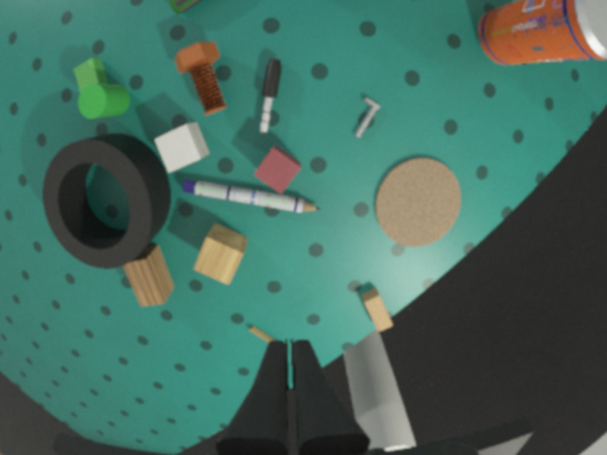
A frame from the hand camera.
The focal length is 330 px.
### i need the depth for the bolt at column 202, row 73
A: 0.229 meters B: 0.453 meters C: 0.322 meters
A: 0.229 meters

### Quick one: depth of the marker at column 247, row 196?
A: 0.574 meters B: 0.134 meters C: 1.189 meters D: 0.277 meters
D: 0.277 meters

### Say the depth of the coaster at column 417, row 202.
A: 0.066 meters B: 0.292 meters C: 0.108 meters D: 0.178 meters
B: 0.292 meters

